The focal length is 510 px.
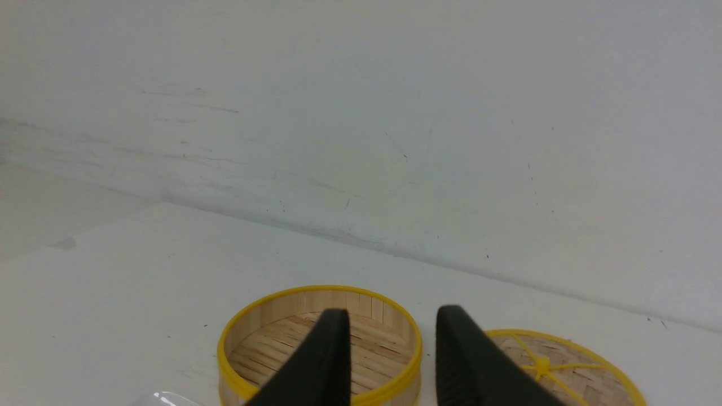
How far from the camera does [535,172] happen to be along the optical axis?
74.4cm

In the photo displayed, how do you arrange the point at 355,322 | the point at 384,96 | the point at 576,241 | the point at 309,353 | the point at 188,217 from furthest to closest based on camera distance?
the point at 188,217, the point at 384,96, the point at 576,241, the point at 355,322, the point at 309,353

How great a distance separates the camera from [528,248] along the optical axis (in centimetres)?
78.9

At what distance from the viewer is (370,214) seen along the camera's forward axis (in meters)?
0.906

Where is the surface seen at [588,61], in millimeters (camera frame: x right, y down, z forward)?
(278, -194, 662)

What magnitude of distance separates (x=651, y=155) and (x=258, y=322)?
0.545 meters

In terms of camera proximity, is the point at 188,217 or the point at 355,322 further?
the point at 188,217

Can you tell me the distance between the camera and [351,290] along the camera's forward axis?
66.2 centimetres

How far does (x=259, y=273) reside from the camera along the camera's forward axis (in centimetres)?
83.3

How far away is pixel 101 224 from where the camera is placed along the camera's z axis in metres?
1.008

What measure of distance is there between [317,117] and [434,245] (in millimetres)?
298

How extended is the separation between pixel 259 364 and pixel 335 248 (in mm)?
374

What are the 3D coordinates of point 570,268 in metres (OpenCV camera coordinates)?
(0.297, 0.084, 0.769)

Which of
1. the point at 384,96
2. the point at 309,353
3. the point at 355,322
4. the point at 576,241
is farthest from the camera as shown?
the point at 384,96

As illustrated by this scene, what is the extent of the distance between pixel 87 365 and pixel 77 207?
599 millimetres

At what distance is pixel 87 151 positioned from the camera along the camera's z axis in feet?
3.982

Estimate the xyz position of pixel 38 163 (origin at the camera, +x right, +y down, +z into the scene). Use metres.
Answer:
(-0.861, -0.124, 1.324)

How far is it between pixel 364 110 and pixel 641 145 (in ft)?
1.335

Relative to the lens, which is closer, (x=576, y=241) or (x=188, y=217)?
(x=576, y=241)

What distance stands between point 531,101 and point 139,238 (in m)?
0.722

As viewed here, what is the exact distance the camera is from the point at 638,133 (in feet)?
2.178

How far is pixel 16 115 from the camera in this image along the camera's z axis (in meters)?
1.298
